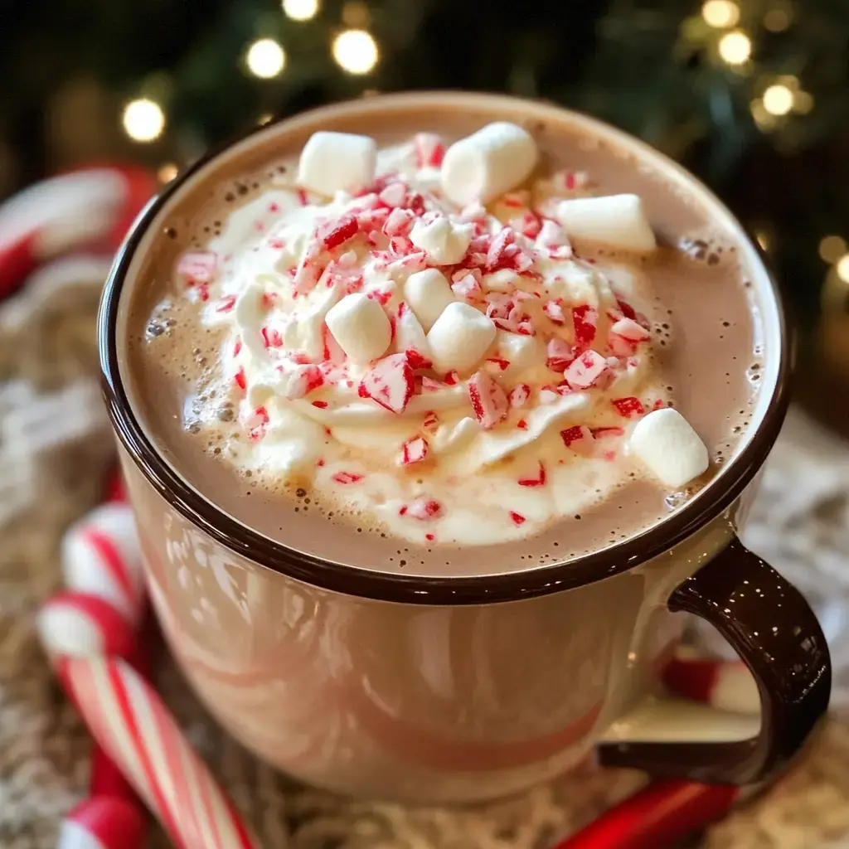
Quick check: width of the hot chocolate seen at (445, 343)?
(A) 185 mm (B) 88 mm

(B) 88 mm

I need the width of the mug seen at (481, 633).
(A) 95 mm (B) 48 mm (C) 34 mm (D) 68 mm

(A) 95 mm

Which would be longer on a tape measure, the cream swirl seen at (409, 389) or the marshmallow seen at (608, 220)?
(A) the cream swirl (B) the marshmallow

(A) the cream swirl

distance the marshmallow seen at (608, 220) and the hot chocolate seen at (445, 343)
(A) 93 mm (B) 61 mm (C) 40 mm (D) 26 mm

(C) 40 mm

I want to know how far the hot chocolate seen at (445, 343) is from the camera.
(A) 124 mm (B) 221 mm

(B) 221 mm

